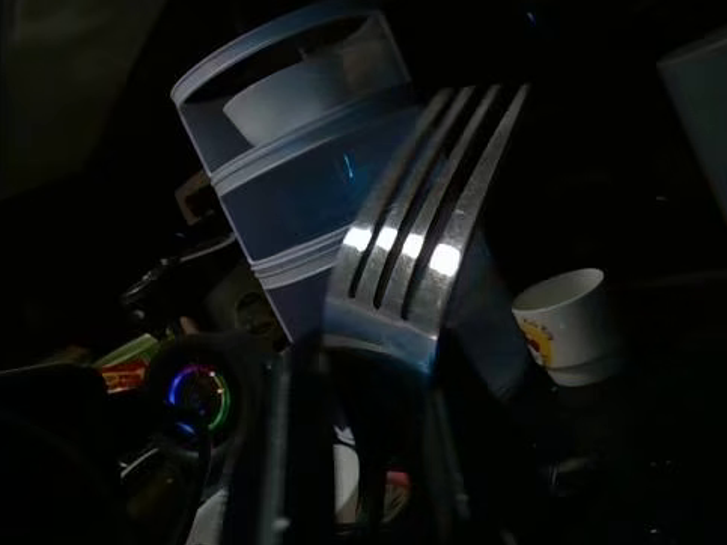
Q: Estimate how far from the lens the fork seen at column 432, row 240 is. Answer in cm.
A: Its depth is about 9.7 centimeters.
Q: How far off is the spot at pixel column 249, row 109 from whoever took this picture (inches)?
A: About 21.6 inches from the camera.
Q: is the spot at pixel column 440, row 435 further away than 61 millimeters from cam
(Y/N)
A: Y.
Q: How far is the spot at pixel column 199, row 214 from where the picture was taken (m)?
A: Roughly 1.109 meters from the viewpoint.
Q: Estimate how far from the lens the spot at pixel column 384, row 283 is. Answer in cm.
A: Approximately 9.5 centimeters.
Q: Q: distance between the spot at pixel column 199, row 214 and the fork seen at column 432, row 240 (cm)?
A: 106.7 centimeters or so.
